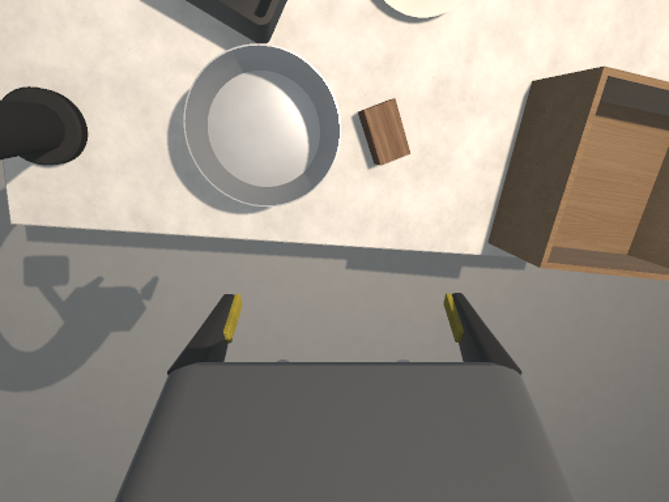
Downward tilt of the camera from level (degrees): 70
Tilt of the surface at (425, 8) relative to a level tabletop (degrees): 23
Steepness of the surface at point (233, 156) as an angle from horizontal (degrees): 0
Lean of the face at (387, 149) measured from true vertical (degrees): 90
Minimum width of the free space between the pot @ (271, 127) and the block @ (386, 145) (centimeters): 4.9
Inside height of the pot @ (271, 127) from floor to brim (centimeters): 8.9
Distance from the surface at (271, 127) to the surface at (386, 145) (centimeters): 15.8
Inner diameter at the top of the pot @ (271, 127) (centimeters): 17.0
